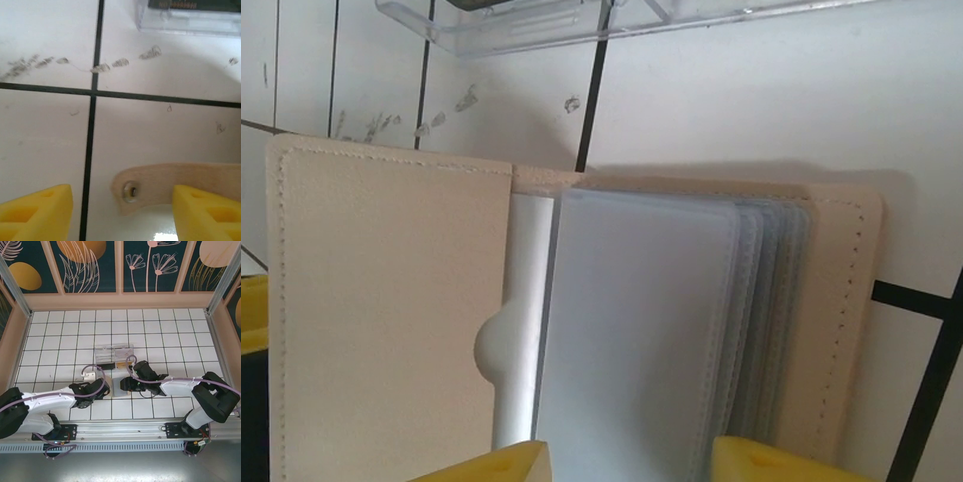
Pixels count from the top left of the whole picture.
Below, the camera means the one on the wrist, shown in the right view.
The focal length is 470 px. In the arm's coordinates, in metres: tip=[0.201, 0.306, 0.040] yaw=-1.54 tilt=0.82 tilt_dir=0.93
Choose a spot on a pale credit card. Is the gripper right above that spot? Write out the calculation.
Pale credit card: at (527, 273)
Going straight down, the gripper lands at: (675, 442)
Error right in the image ≈ -0.052 m
Error up in the image ≈ 0.041 m
Image right, in the arm's axes = (cos(yaw), sin(yaw)) = (cos(-1.54), sin(-1.54)) = (0.031, -1.000)
Image up, in the arm's axes = (-sin(yaw), cos(yaw)) = (1.000, 0.031)
Move = error right × image right + error up × image up = -0.052 × (0.031, -1.000) + 0.041 × (1.000, 0.031) = (0.039, 0.053) m
Goal = tip + move = (0.201, 0.306) + (0.039, 0.053) = (0.240, 0.359) m
Length of the move = √(0.039² + 0.053²) = 0.066 m
Lined up (within 0.02 m)? 0.066 ≥ 0.02, so no
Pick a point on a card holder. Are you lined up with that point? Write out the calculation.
Card holder: at (396, 321)
Going straight down, the gripper lands at: (675, 442)
Error right in the image ≈ -0.067 m
Error up in the image ≈ 0.027 m
Image right, in the arm's axes = (cos(yaw), sin(yaw)) = (cos(-1.54), sin(-1.54)) = (0.031, -1.000)
Image up, in the arm's axes = (-sin(yaw), cos(yaw)) = (1.000, 0.031)
Move = error right × image right + error up × image up = -0.067 × (0.031, -1.000) + 0.027 × (1.000, 0.031) = (0.025, 0.068) m
Goal = tip + move = (0.201, 0.306) + (0.025, 0.068) = (0.226, 0.374) m
Length of the move = √(0.025² + 0.068²) = 0.072 m
Lined up (within 0.02 m)? 0.072 ≥ 0.02, so no
